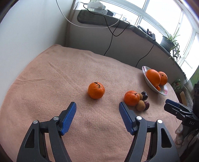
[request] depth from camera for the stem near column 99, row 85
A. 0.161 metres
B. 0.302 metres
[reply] A
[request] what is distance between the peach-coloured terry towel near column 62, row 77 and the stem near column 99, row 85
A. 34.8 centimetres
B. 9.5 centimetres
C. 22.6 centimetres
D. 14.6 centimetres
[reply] B
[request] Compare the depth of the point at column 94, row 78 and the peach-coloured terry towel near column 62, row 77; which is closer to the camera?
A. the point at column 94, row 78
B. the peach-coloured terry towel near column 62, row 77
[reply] B
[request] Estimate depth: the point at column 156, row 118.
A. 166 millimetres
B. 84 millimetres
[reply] A
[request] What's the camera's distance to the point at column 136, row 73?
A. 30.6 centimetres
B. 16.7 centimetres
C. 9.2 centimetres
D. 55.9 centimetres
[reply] A
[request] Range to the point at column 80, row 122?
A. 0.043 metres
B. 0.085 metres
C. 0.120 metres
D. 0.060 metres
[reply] C
